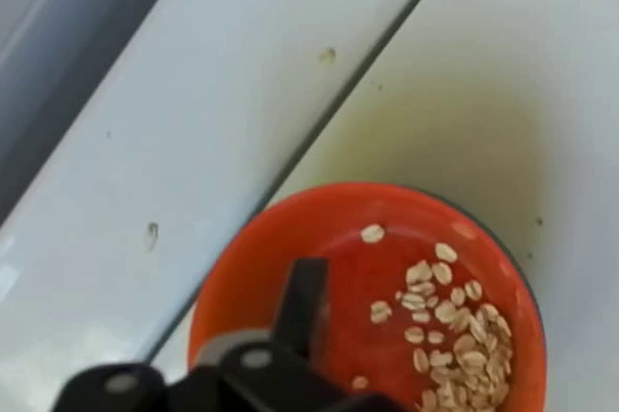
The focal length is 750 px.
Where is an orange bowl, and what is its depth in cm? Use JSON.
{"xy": [349, 283], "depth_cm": 28.6}
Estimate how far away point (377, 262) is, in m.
0.28
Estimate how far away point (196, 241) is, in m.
0.31
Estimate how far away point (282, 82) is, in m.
0.30
